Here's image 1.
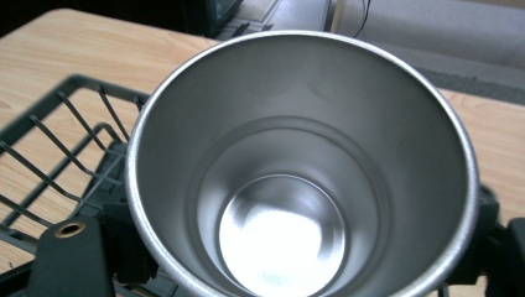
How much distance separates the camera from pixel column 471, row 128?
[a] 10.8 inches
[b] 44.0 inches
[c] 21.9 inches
[a]
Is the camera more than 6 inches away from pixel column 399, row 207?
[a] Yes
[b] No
[b]
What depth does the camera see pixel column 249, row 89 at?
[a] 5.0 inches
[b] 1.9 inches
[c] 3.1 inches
[c]
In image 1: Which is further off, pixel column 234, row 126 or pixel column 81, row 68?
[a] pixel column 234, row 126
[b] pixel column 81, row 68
[b]
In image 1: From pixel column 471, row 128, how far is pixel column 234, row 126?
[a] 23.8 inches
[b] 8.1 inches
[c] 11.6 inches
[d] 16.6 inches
[c]
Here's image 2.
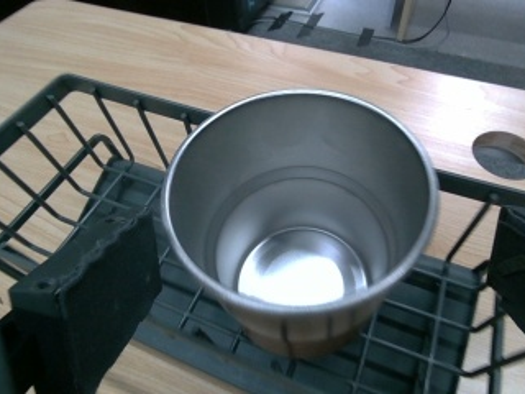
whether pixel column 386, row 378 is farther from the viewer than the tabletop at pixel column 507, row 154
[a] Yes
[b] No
[b]
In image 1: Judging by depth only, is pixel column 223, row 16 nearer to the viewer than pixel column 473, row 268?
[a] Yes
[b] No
[b]
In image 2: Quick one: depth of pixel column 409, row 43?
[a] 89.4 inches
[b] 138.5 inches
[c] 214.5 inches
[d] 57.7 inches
[d]
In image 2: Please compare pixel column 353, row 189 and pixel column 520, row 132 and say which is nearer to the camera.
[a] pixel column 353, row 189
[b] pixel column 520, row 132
[a]
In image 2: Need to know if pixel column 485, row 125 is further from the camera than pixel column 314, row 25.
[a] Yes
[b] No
[b]
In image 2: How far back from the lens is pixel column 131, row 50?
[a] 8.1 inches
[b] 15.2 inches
[b]
